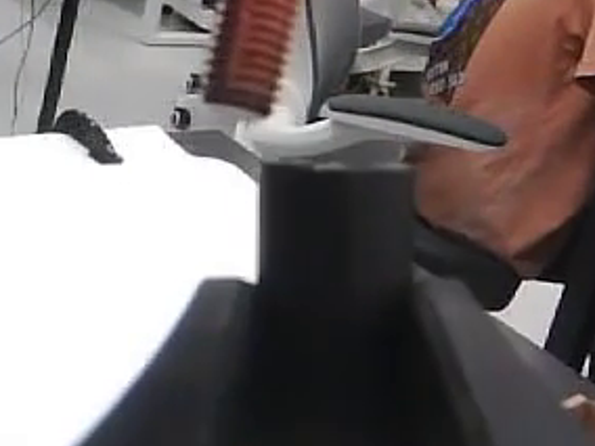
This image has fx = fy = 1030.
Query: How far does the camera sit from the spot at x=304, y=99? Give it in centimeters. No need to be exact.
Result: 161
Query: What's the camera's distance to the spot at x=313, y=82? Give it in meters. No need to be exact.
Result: 1.61
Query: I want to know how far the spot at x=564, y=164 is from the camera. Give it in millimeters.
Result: 1569
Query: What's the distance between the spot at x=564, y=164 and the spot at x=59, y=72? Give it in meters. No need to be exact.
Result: 1.32
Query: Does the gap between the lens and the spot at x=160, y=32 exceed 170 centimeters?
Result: Yes
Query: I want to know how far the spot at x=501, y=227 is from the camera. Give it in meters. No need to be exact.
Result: 1.62
